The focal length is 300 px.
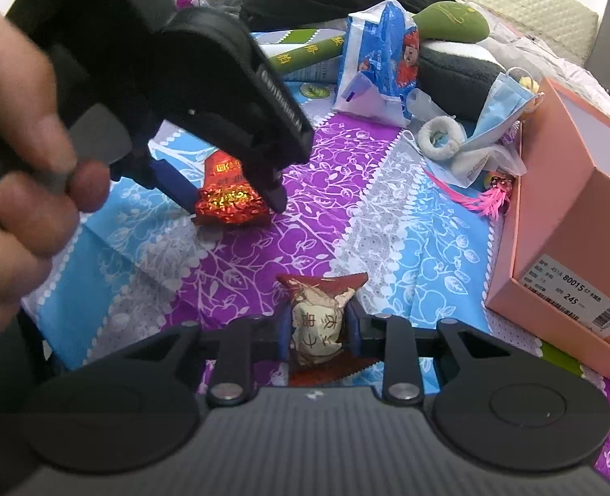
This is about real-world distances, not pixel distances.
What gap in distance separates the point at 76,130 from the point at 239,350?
0.313ft

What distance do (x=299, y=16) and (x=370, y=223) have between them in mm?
579

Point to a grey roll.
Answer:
[438, 136]

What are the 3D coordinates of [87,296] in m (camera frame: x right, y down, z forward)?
(-0.149, 0.035, 0.167)

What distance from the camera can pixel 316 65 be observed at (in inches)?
13.51

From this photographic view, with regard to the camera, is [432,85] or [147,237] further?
[432,85]

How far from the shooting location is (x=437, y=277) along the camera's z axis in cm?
18.6

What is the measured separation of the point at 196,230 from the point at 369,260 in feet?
0.393

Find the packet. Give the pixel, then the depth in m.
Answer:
[229, 195], 0.196 m

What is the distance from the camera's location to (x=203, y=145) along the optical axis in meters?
0.268

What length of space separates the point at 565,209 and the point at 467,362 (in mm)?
117

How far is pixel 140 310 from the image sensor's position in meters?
0.166

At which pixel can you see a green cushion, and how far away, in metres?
[450,20], 0.298 metres

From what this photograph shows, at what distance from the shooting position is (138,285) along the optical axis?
0.176 meters

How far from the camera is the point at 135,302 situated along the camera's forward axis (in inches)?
6.64

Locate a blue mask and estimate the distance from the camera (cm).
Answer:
(503, 101), 25.6 cm

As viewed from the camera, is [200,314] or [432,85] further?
[432,85]

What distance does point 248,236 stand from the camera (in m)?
0.201

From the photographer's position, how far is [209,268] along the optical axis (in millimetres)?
186

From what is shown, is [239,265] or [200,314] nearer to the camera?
[200,314]

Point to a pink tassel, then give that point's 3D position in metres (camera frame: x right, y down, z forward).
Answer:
(482, 199), at (0.158, -0.042, 0.235)

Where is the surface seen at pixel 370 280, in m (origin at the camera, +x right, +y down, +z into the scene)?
(0.041, 0.020, 0.186)

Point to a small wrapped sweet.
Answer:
(318, 322)
